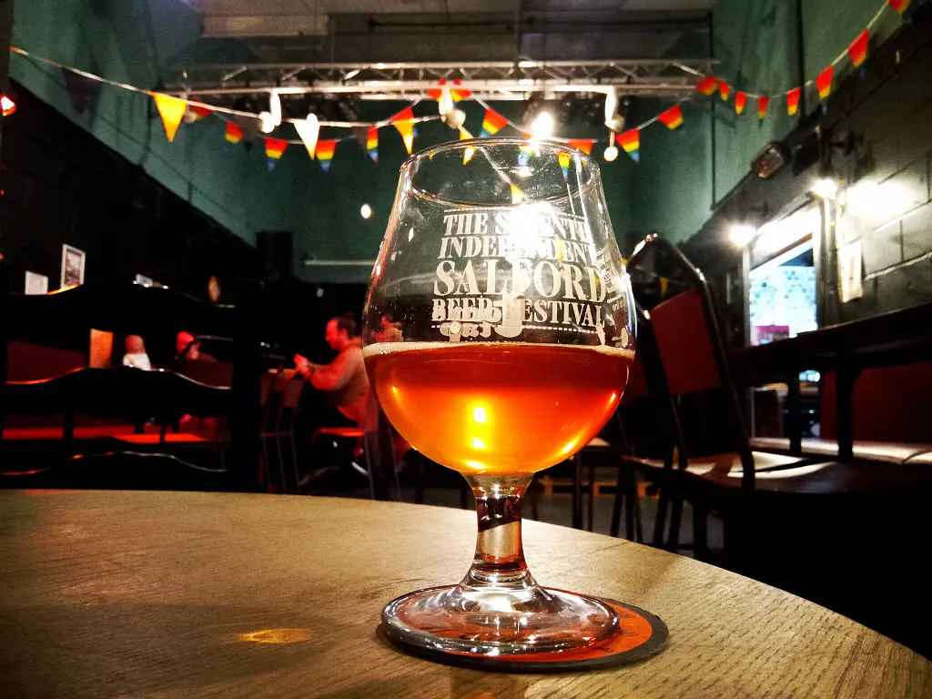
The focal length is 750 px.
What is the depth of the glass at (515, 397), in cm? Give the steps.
Endpoints: (495, 137), (495, 657)
True size ≈ 17.2 cm
Size in pixels = 657 − 137 = 520 px
Distance from the camera = focal length × true size ÷ size in pixels = 750 × 17.2 ÷ 520 = 24.8 cm
